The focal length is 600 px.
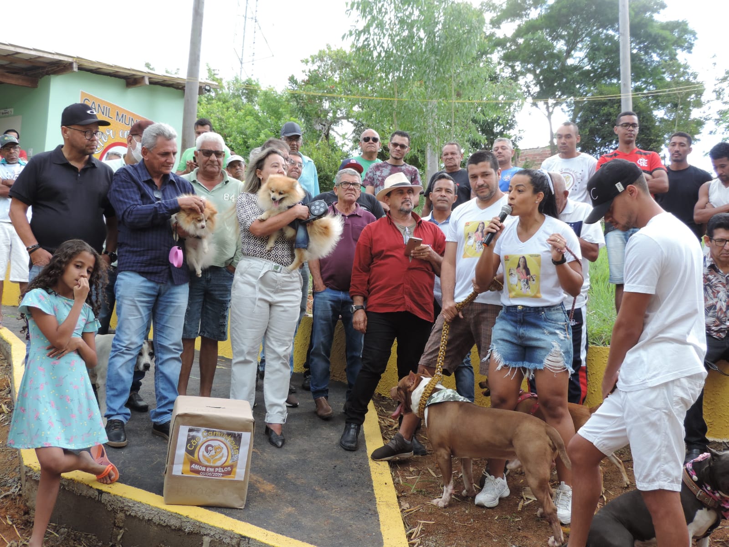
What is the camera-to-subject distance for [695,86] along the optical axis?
67.2 ft

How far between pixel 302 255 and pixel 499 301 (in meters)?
1.70

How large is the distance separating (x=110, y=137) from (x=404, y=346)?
1038 cm

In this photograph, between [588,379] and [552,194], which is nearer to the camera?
[552,194]

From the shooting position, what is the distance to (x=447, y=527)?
4047 millimetres

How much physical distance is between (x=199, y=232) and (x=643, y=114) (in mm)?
26715

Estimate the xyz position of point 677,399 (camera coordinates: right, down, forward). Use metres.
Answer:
(1.48, 0.59, 2.82)

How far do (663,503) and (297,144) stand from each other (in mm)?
5671

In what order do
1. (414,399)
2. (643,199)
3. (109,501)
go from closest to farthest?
1. (643,199)
2. (109,501)
3. (414,399)

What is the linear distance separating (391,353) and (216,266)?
233cm

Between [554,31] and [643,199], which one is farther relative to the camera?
[554,31]

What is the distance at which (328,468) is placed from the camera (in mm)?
4695

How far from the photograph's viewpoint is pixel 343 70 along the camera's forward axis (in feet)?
90.1

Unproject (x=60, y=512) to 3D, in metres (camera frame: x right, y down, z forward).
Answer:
(-2.06, 1.62, 4.04)

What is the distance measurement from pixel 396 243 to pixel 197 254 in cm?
170

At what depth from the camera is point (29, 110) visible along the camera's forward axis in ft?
41.7

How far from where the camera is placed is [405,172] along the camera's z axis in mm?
7129

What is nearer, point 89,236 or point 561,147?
point 89,236

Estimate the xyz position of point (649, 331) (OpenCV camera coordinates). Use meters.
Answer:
(1.40, 0.28, 2.93)

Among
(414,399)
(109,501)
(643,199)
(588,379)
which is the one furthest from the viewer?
(588,379)

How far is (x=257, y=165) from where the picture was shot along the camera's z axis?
5223 mm

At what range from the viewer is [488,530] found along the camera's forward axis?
13.1 feet

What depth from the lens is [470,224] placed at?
488 cm
